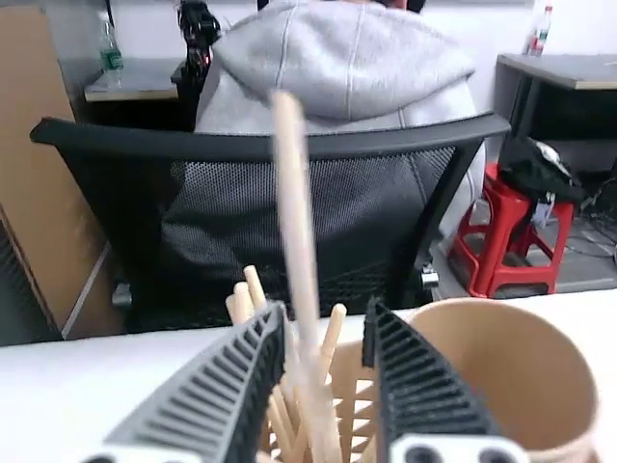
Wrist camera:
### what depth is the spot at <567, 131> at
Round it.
1.88 meters, roughly.

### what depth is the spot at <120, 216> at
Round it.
0.51 meters, roughly.

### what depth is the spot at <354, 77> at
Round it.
0.63 meters, roughly.

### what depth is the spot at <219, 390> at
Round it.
0.09 meters, roughly.

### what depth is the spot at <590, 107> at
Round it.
1.82 meters, roughly.

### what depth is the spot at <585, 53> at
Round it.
1.95 meters, roughly.

